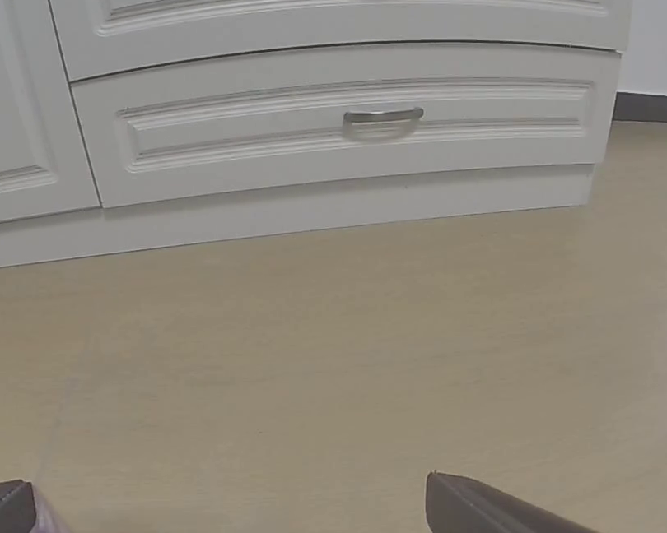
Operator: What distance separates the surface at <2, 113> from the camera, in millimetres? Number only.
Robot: 430
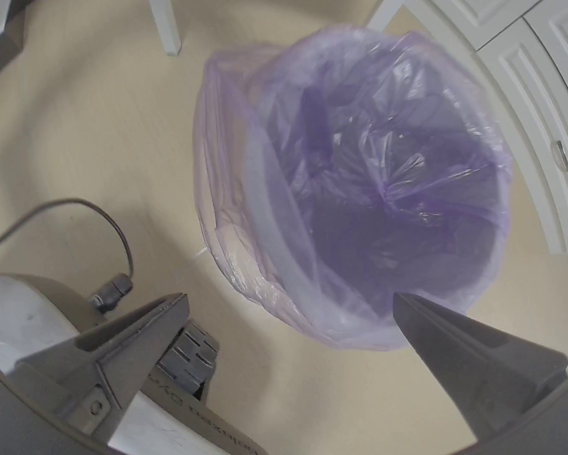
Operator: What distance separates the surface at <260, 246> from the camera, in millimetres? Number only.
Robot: 113
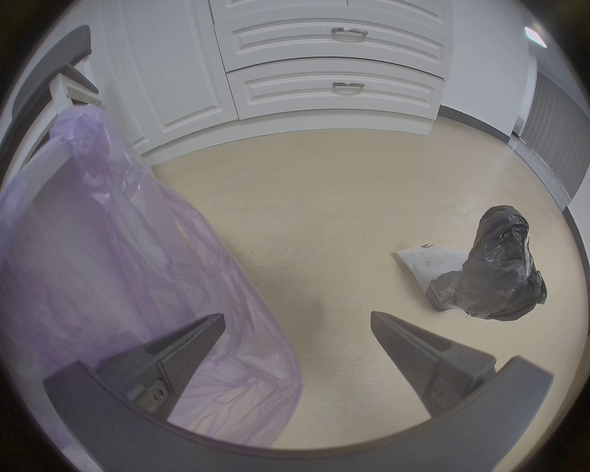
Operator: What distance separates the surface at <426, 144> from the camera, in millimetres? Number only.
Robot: 453
